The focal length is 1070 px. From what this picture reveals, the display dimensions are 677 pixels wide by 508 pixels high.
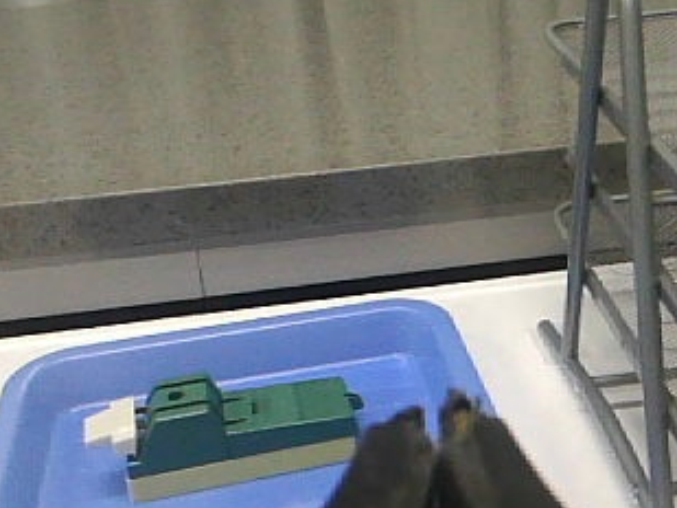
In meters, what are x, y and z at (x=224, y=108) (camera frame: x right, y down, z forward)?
(-0.090, -0.117, 0.870)

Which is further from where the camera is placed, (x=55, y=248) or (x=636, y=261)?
(x=55, y=248)

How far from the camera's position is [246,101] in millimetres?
877

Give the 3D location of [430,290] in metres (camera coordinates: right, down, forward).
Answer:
(0.065, 0.026, 0.754)

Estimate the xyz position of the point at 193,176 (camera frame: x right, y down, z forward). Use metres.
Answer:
(-0.097, -0.052, 0.734)

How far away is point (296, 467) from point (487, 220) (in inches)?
9.84

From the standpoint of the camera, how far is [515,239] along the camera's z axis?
2.478 ft

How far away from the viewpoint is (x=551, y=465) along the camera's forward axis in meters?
0.566

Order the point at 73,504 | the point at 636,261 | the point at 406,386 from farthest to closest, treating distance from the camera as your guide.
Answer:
the point at 406,386, the point at 73,504, the point at 636,261

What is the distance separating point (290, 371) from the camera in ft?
2.216

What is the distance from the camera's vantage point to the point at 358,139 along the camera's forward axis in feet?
2.533

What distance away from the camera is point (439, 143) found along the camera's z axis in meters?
0.752

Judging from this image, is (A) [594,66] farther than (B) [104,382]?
No

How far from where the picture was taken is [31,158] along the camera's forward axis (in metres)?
0.796

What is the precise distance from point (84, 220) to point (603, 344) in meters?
0.346

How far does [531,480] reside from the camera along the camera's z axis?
3.94 inches

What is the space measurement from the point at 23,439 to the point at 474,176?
328mm

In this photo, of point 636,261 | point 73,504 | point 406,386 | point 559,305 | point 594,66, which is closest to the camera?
point 636,261

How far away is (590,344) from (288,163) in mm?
243

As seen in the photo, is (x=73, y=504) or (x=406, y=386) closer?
(x=73, y=504)

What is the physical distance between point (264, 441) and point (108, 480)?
89 mm

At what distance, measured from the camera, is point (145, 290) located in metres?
0.756

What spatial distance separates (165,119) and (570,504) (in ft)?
1.529
